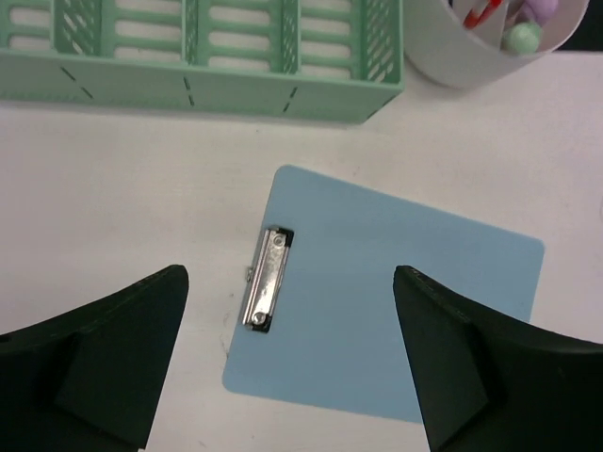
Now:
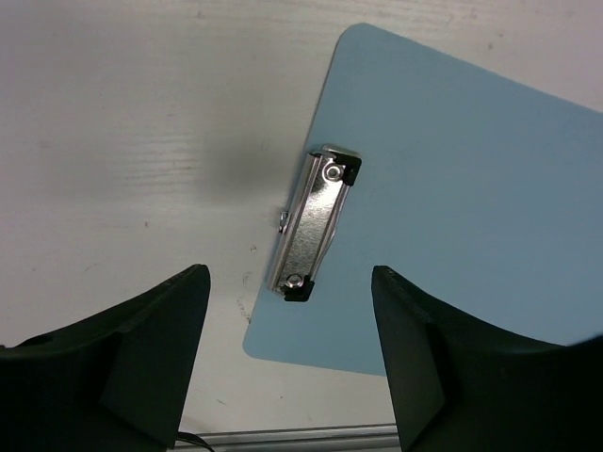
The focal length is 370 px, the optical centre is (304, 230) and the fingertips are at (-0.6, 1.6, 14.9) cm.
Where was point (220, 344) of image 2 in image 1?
[205, 378]
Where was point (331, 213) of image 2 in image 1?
[279, 267]
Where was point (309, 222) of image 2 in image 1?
[266, 274]
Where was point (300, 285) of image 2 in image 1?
[263, 321]
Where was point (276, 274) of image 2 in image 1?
[246, 313]
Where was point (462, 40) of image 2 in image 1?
[340, 171]
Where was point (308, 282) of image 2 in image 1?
[268, 318]
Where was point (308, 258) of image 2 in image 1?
[267, 300]
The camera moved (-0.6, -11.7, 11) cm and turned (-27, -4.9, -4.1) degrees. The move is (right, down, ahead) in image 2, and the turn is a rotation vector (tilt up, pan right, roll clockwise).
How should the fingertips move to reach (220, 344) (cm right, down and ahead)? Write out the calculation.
In image 1: (205, 378)
Lens distortion: small
Corrected for the turn = (205, 378) rotated by (27, 4.9, 4.1) degrees = (240, 190)
Disparity in y = 190 - 344 = -154 px
Pixels from centre = 190 - 230 = -40 px
Depth = (focal length * move down - pixels from centre * move ahead) / disparity = (370 * (-11.7) - (-40) * 11) / (-154) = (-4329 - (-440)) / (-154) = -3889 / (-154) = 25.3 cm
Right of the camera = (x - centre x) * depth / focal length = (220 - 304) * 25.3 / 370 = -5.7 cm
Down from the camera = (y - centre y) * depth / focal length = (344 - 230) * 25.3 / 370 = 7.8 cm
Offset = (right, down, depth) - fingertips = (-5.7, 7.8, 25.3) - (-0.6, 1.6, 14.9) = (-5.1, 6.2, 10.4) cm
If I closed now, would that point be between the fingertips? no
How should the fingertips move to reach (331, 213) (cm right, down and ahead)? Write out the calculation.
In image 1: (279, 267)
Lens distortion: small
Corrected for the turn = (279, 267) rotated by (27, 4.9, 4.1) degrees = (315, 85)
Disparity in y = 85 - 213 = -128 px
Pixels from centre = 85 - 230 = -145 px
Depth = (focal length * move down - pixels from centre * move ahead) / disparity = (370 * (-11.7) - (-145) * 11) / (-128) = (-4329 - (-1595)) / (-128) = -2734 / (-128) = 21.4 cm
Right of the camera = (x - centre x) * depth / focal length = (331 - 304) * 21.4 / 370 = 1.6 cm
Down from the camera = (y - centre y) * depth / focal length = (213 - 230) * 21.4 / 370 = -1.0 cm
Offset = (right, down, depth) - fingertips = (1.6, -1.0, 21.4) - (-0.6, 1.6, 14.9) = (2.2, -2.6, 6.5) cm
If I closed now, would that point be between the fingertips? no
